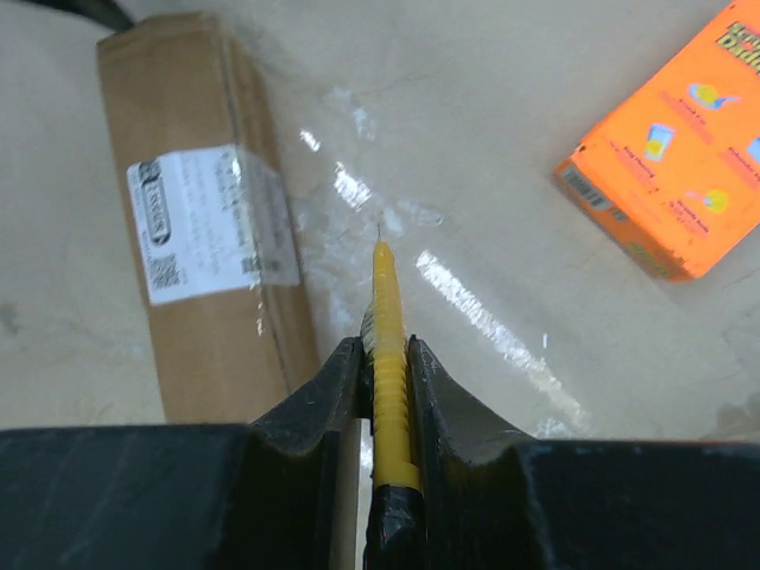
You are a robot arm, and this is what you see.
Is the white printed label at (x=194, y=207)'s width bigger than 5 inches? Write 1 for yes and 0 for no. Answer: 0
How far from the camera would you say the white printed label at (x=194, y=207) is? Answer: Roughly 9.6 inches.
